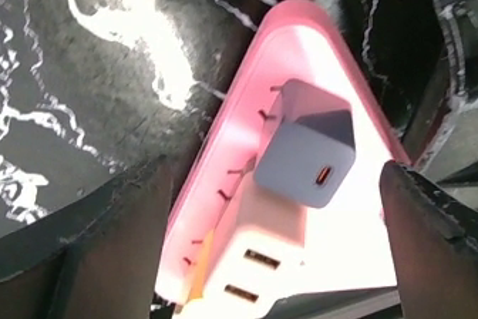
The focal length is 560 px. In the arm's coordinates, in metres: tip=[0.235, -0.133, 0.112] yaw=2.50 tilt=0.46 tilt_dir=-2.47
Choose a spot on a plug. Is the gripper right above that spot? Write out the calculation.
Plug: at (305, 164)
Going straight down, the gripper lands at: (257, 82)
Offset right in the image ≈ 0.013 m
Offset up in the image ≈ -0.015 m
Image right, in the arm's axes = (cos(yaw), sin(yaw)) = (cos(2.50), sin(2.50)) = (-0.801, 0.598)
Image up, in the arm's axes = (-sin(yaw), cos(yaw)) = (-0.598, -0.801)
Move = offset right · image right + offset up · image up = 0.013 · (-0.801, 0.598) + (-0.015) · (-0.598, -0.801) = (-0.001, 0.020) m
Target = tip + move = (0.235, -0.133) + (-0.001, 0.020) = (0.234, -0.113) m
Length of the move = √((-0.001)² + 0.020²) = 0.02002 m
Lined up (within 0.02 m)? 0.02002 ≥ 0.02, so no
